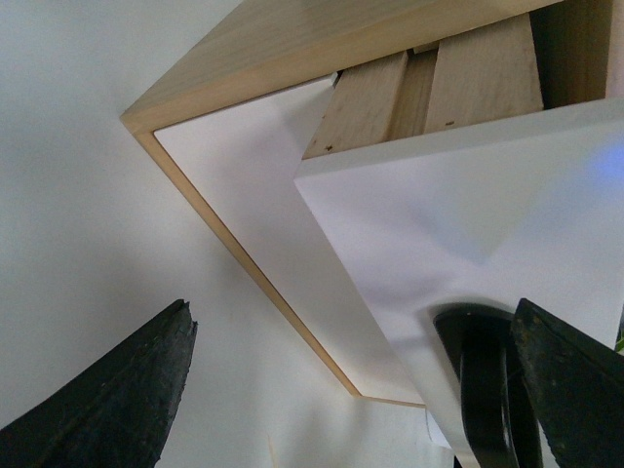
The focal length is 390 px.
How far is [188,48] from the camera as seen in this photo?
240 millimetres

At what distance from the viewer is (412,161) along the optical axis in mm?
93

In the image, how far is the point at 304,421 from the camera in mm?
313

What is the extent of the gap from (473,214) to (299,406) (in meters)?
0.258

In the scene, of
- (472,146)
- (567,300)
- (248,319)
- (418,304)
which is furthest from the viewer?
(248,319)

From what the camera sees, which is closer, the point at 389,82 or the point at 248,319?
the point at 389,82

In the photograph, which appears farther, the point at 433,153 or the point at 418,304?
the point at 418,304

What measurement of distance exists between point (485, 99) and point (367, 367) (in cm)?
27.6

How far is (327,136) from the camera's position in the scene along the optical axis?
0.381ft

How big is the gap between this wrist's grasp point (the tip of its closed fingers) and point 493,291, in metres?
0.047

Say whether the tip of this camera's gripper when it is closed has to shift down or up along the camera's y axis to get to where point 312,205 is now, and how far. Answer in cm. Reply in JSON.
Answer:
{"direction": "up", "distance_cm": 2.8}

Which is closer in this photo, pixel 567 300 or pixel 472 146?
pixel 472 146

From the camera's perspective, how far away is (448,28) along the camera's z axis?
12.1 centimetres

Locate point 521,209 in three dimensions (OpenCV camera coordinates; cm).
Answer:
(5.1, -0.7, 9.4)

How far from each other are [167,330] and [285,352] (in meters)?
0.225

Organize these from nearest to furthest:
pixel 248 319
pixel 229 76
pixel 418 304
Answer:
pixel 418 304 < pixel 229 76 < pixel 248 319

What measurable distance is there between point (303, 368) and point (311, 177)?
24.7 centimetres

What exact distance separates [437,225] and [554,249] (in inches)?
1.18

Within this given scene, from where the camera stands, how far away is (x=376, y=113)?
11.3cm

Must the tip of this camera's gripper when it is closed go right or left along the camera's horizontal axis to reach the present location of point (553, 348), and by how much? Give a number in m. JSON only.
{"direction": "right", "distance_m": 0.042}

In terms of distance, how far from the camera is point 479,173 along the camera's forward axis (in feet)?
0.297

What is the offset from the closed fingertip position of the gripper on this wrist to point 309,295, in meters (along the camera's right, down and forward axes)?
(-0.012, 0.020, 0.164)

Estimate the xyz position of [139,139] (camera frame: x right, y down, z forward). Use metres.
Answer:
(-0.088, -0.051, 0.197)

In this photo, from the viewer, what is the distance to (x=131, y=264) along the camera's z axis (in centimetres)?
19.0

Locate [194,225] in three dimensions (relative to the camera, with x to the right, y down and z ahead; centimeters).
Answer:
(-6.9, -0.8, 22.9)

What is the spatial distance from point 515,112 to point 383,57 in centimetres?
6.3

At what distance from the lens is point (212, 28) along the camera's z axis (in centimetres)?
26.1
